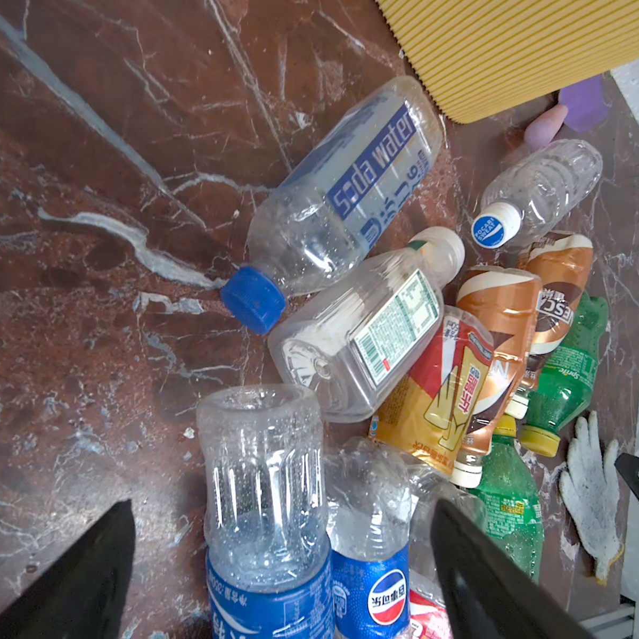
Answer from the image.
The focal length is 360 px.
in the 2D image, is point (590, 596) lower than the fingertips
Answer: yes
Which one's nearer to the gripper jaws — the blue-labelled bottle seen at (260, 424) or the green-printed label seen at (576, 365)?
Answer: the blue-labelled bottle
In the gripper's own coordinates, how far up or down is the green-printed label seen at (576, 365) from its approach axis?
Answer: 10.0 cm down
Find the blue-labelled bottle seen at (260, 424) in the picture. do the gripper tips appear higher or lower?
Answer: lower
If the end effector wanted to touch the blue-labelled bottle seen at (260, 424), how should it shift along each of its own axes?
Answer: 0.8 cm to the left, 2.1 cm down, 6.0 cm forward
